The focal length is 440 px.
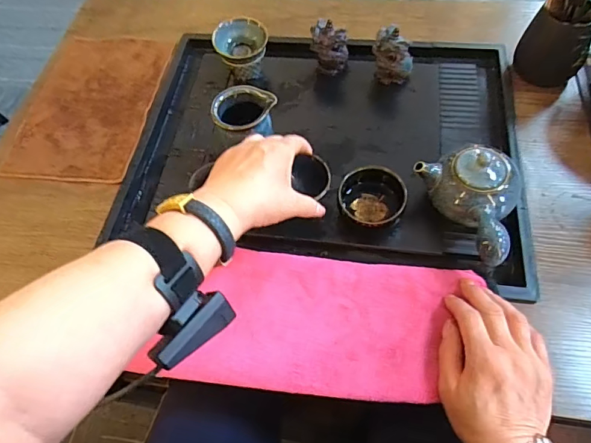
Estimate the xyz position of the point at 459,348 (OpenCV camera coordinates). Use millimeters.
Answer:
(147, 114, 391)

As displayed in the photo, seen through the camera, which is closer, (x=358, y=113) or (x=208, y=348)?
(x=208, y=348)

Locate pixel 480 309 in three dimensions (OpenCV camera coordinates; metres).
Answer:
(0.168, 0.080, 0.395)

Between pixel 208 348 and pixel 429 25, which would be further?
pixel 429 25

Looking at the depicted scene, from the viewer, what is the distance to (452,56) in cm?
64.3

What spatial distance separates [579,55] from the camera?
535mm

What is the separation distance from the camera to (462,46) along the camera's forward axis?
630 mm

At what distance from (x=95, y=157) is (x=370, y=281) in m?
0.386

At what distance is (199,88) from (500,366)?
51.6 centimetres

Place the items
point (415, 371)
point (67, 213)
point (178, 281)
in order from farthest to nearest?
point (67, 213)
point (415, 371)
point (178, 281)

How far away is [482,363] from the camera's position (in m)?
0.364

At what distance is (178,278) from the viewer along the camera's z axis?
1.011ft

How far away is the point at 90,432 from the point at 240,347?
2.341 ft

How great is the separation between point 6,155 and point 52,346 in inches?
18.01

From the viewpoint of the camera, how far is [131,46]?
2.243 feet

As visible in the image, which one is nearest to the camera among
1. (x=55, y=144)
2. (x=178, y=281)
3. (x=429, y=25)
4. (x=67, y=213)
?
(x=178, y=281)

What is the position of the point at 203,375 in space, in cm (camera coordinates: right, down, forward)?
(-8.8, 14.7, 41.5)

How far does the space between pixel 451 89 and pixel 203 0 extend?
1.380ft

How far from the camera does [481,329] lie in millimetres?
381

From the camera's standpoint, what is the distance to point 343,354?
0.419 metres

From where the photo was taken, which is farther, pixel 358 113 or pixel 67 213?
pixel 358 113

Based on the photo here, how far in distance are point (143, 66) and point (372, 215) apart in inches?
16.57

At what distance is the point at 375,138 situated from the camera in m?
0.609
